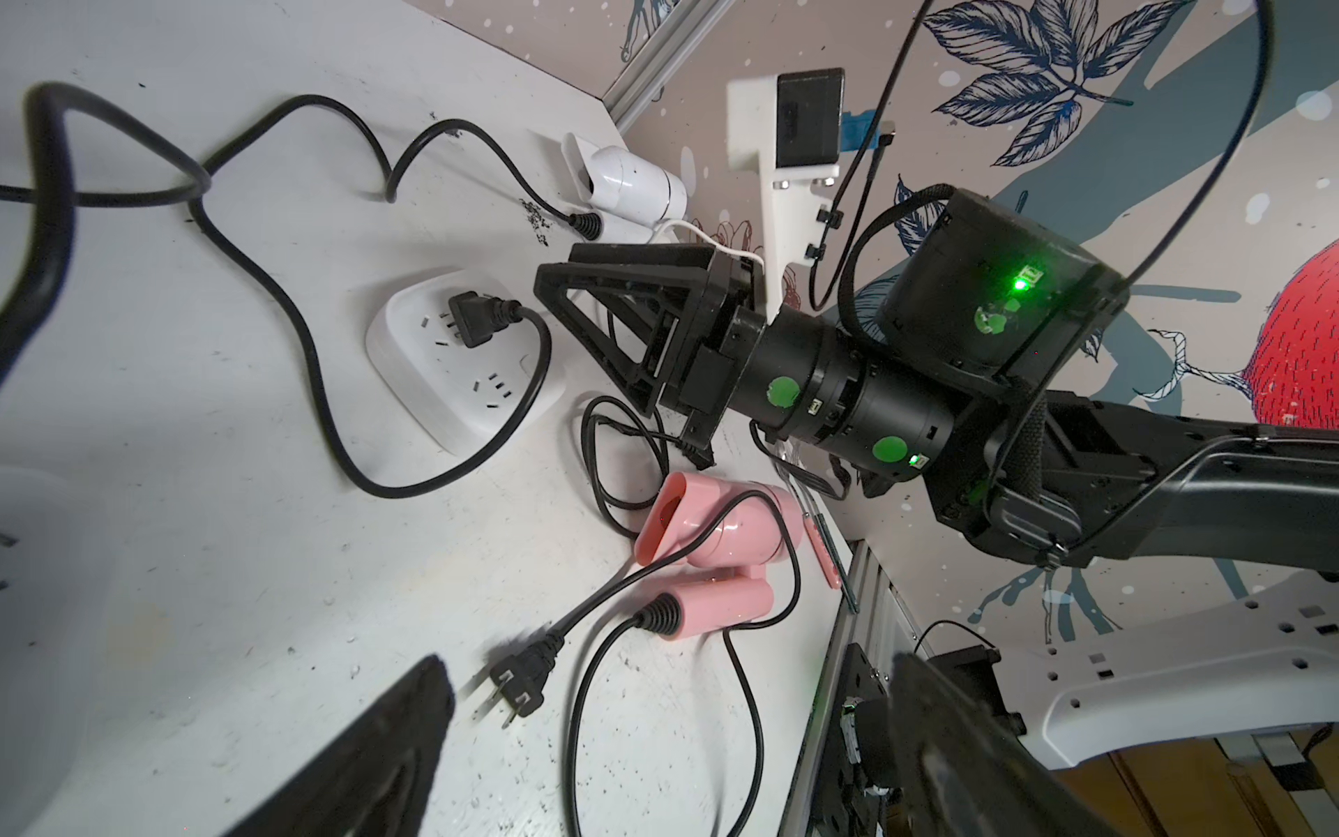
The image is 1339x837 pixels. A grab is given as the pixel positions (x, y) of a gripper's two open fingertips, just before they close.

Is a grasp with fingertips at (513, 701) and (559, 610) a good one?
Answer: No

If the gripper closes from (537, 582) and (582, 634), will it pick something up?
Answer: No

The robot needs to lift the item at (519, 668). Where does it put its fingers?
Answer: [[508, 628], [559, 682]]

